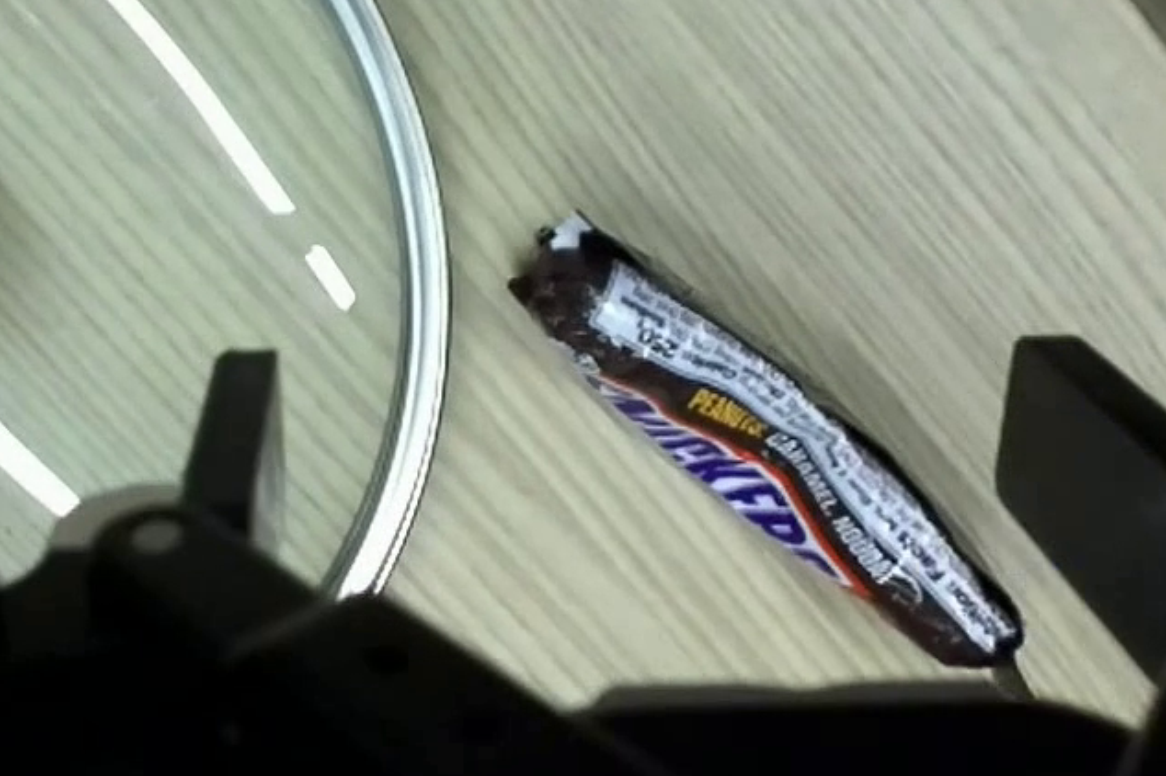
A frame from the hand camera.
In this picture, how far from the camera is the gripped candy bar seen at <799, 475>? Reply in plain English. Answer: About 27.3 cm from the camera.
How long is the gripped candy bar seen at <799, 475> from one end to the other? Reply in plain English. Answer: It comes to about 12.6 cm.
